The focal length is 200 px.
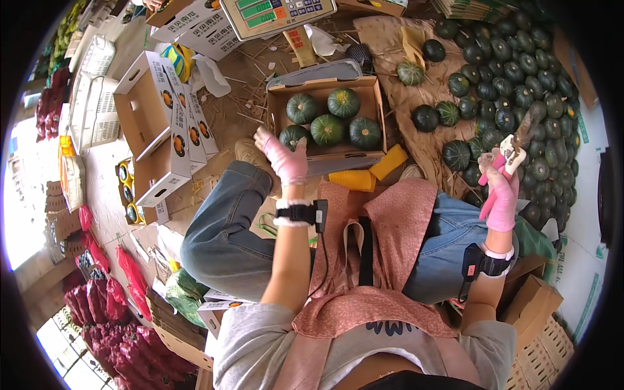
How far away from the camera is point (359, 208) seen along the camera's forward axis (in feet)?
2.275

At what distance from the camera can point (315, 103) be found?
514mm

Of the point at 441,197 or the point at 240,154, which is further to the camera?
the point at 240,154

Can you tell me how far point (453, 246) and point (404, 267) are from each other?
4.76 inches

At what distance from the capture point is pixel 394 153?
1.991ft

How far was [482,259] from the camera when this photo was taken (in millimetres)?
231

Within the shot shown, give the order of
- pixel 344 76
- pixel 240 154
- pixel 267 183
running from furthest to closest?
pixel 240 154 > pixel 267 183 > pixel 344 76

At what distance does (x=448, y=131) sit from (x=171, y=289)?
59.23 inches

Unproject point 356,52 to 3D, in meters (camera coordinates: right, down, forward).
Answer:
(0.156, -0.466, 0.501)

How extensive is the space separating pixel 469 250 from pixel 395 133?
47.4 centimetres

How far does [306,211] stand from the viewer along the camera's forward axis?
1.319 feet

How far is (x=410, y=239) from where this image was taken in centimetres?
41.9

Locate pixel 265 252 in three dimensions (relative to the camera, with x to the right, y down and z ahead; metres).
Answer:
(-0.091, 0.119, 0.410)

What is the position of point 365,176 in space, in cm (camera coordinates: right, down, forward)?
(19.1, -6.8, 63.4)

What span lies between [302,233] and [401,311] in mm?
239

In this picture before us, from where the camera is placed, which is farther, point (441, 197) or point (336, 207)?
point (336, 207)

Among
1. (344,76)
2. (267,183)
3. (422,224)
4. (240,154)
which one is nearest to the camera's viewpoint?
(422,224)

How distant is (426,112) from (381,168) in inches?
9.83

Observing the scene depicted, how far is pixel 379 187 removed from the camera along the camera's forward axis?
26.02 inches

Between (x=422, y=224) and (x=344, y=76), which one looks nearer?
(x=422, y=224)

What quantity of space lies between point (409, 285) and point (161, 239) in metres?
1.197

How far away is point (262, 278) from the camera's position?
1.268ft

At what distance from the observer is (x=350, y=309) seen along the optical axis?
223mm
